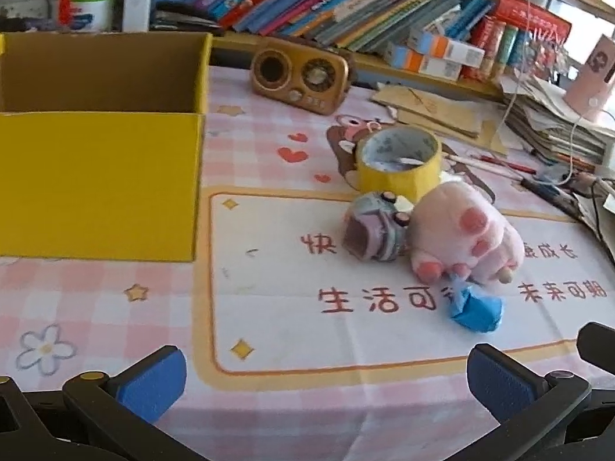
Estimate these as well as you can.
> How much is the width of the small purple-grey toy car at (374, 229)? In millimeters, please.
About 50 mm
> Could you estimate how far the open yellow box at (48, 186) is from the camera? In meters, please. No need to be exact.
About 0.24 m
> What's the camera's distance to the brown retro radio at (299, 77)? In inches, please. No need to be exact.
About 22 in
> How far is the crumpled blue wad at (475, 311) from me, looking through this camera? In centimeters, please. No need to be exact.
About 32 cm
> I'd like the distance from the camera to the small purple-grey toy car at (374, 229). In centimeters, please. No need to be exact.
About 34 cm
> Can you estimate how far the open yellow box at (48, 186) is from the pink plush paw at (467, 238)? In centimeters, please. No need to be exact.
About 30 cm
